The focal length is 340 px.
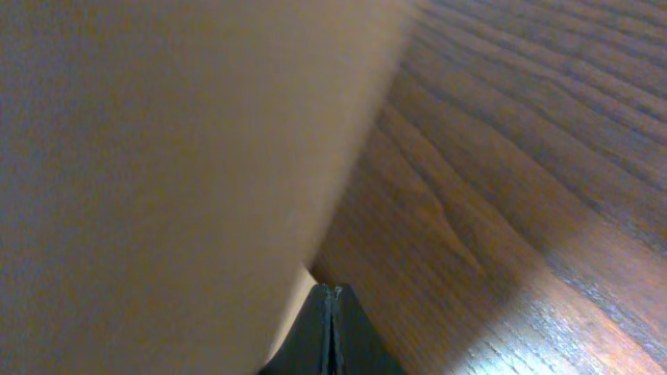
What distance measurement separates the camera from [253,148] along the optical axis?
0.671ft

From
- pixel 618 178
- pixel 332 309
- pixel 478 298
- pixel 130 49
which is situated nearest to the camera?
pixel 332 309

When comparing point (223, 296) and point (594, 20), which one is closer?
point (594, 20)

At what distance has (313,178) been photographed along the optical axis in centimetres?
20.8

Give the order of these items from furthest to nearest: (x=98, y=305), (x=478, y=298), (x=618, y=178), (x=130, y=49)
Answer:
(x=98, y=305) → (x=130, y=49) → (x=478, y=298) → (x=618, y=178)

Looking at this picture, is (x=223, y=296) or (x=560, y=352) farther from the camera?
(x=223, y=296)

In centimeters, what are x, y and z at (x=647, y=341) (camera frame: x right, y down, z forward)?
(10.3, 5.0, 10.9)

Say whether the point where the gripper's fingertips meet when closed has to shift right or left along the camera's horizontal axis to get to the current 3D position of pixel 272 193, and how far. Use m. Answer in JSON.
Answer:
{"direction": "left", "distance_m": 0.035}

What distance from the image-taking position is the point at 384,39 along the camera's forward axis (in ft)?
0.642

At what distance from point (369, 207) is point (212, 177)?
0.320ft

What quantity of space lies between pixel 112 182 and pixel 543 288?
23.1 cm

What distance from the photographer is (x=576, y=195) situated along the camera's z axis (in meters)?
0.127

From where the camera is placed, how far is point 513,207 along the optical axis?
0.141 m

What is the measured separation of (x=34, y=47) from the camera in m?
0.181

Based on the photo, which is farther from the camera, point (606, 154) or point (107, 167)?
point (107, 167)

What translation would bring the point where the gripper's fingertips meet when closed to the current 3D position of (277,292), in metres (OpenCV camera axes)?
(-0.033, 0.033, 0.121)

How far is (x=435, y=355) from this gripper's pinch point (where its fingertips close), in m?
0.088

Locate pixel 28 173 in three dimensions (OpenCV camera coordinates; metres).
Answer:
(-0.171, -0.007, 0.190)

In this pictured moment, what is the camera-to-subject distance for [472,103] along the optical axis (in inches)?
6.25

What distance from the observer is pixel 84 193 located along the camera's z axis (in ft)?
0.663

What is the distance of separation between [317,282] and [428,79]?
133mm

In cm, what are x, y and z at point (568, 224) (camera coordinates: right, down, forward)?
(9.0, 1.5, 12.7)

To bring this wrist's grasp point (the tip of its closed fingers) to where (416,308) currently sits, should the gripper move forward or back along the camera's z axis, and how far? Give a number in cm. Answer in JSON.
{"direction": "forward", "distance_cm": 6.8}

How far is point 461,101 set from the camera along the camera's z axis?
0.532 ft

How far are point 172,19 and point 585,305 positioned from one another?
0.233 m

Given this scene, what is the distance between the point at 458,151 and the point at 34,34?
0.751ft

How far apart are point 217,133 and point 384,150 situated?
0.099 meters
